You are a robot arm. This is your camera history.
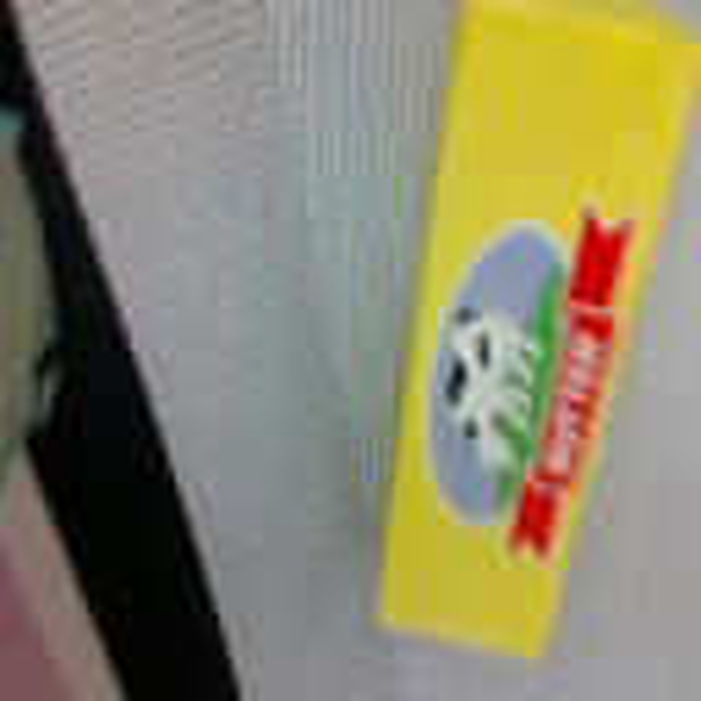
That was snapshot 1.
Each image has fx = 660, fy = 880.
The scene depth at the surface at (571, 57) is 10.8 cm.
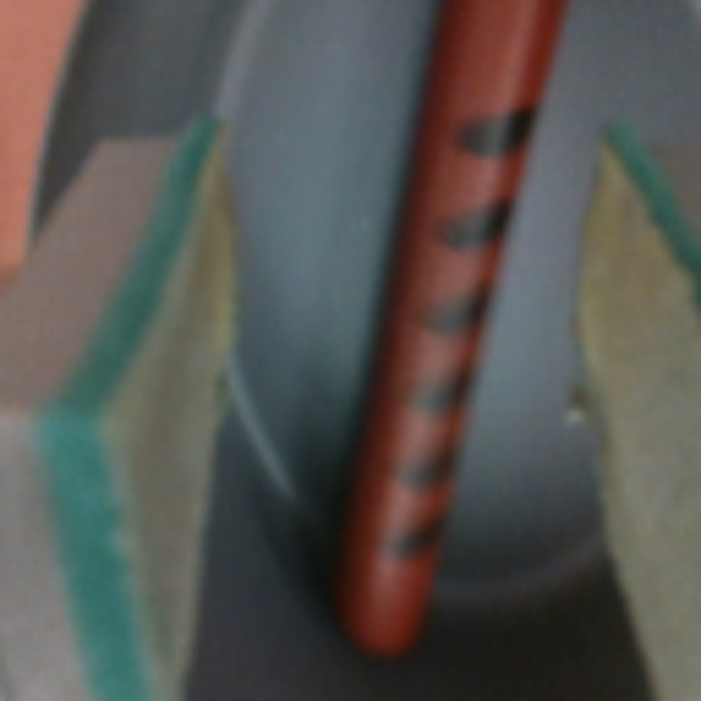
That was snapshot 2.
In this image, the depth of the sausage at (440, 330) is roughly 14.6 cm.
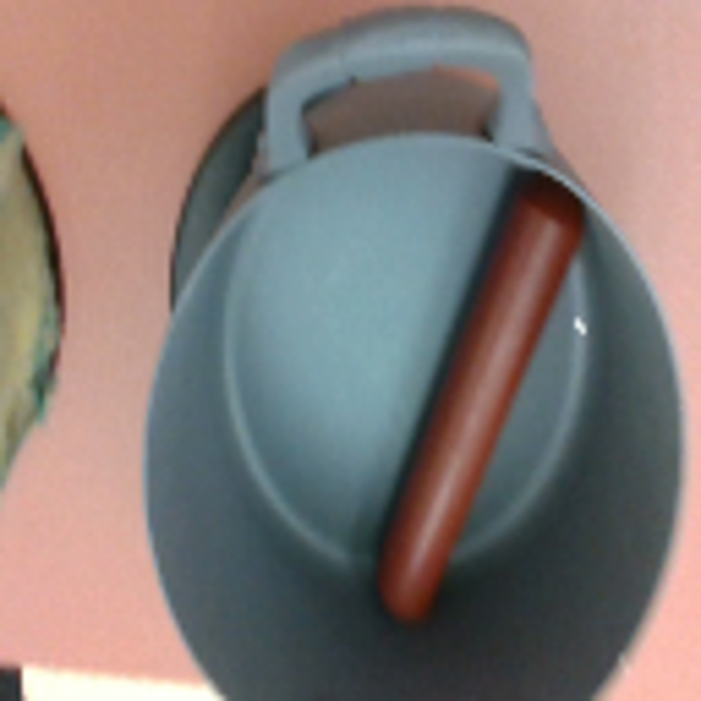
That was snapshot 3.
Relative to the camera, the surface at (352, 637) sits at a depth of 19.3 cm.
